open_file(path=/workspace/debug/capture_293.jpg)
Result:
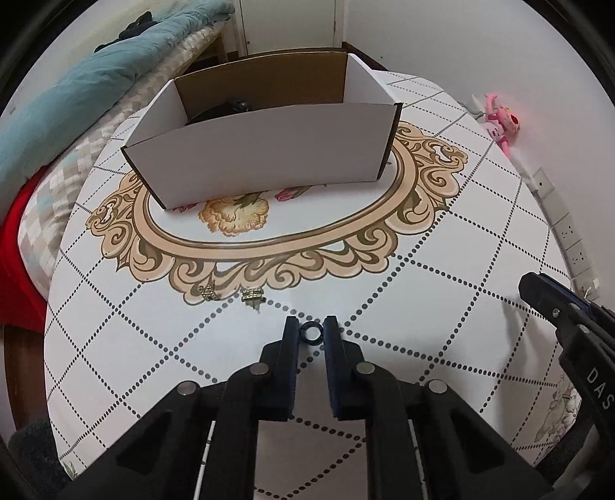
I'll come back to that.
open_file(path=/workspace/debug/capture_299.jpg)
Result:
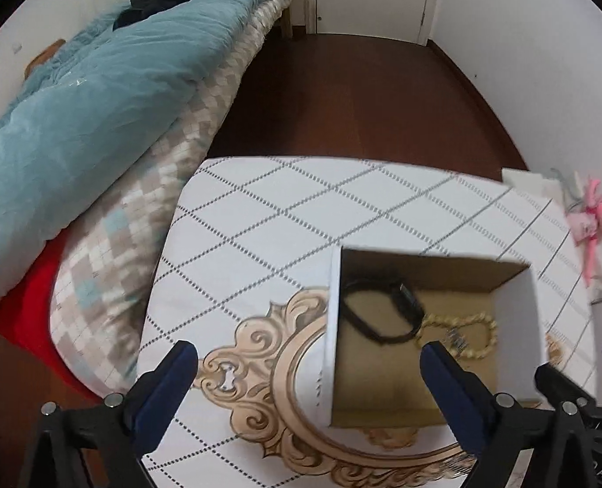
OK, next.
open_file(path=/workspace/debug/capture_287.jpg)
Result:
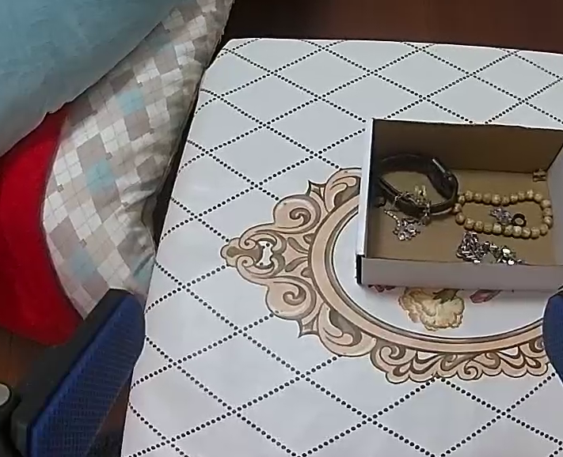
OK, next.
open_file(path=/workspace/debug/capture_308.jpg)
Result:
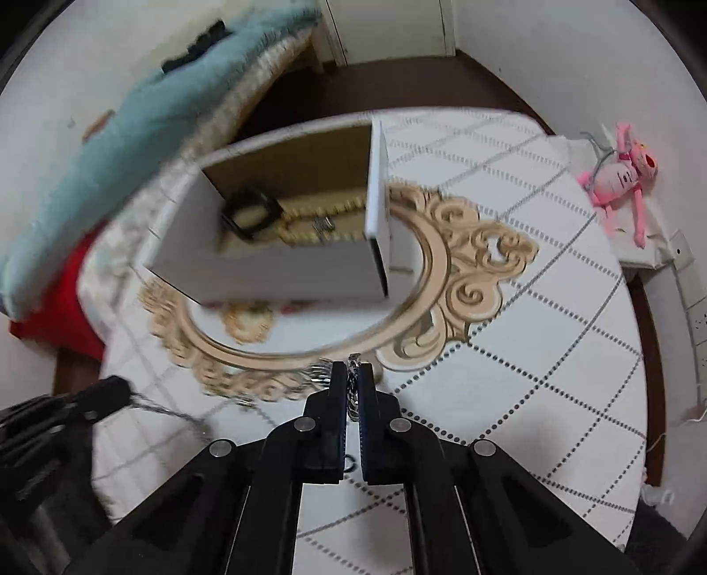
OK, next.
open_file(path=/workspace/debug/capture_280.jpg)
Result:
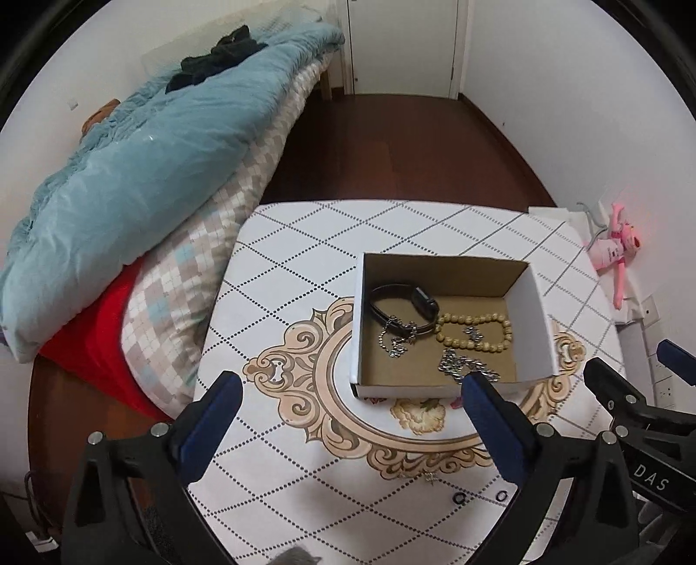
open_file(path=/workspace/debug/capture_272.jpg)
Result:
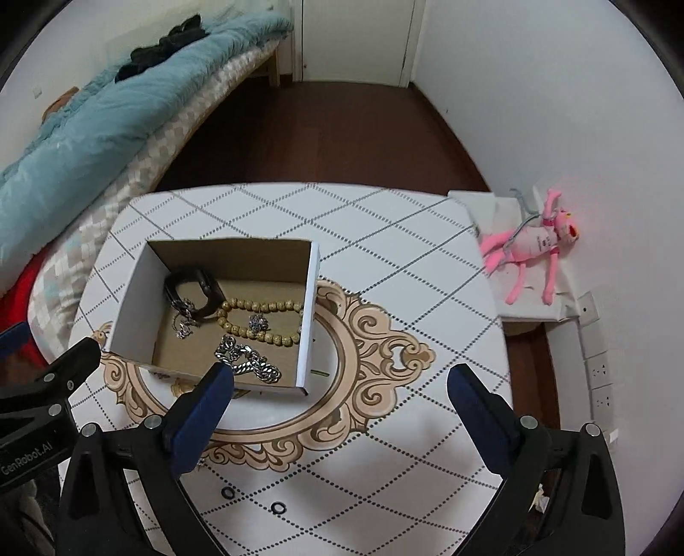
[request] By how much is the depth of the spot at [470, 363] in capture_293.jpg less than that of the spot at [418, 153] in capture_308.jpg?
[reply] 13.2cm
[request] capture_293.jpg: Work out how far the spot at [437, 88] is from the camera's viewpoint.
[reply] 27.5cm
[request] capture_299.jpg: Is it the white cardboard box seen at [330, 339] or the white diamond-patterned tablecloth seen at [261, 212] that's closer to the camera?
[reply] the white cardboard box
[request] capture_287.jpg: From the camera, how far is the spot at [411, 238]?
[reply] 40.6cm
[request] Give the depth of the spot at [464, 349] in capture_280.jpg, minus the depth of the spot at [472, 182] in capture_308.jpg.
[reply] 4.0cm
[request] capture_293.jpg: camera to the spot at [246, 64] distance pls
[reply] 15.6cm
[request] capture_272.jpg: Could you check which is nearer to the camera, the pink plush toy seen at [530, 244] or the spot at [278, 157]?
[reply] the pink plush toy seen at [530, 244]
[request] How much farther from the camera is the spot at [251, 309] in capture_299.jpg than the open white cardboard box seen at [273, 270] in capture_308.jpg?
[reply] 7.2cm
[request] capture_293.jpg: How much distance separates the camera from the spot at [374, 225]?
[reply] 15.7cm
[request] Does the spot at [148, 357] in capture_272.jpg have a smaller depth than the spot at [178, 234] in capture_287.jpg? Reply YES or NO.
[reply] YES
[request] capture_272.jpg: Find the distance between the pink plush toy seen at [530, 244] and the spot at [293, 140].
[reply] 111.4cm
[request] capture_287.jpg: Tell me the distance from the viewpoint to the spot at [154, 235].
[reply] 49.2cm
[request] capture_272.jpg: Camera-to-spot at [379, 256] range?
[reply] 29.8cm
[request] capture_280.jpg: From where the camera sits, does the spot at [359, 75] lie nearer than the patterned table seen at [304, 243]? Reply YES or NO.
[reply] NO
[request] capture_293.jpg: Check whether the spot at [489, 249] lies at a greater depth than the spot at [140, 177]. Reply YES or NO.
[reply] YES
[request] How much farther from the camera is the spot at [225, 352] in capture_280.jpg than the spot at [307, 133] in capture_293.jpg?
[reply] 14.4cm
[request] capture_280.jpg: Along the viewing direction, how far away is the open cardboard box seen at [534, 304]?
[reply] 21.5cm
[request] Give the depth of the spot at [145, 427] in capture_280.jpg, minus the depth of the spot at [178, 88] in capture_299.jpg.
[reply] 30.5cm
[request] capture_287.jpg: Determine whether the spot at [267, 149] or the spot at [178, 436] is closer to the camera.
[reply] the spot at [178, 436]
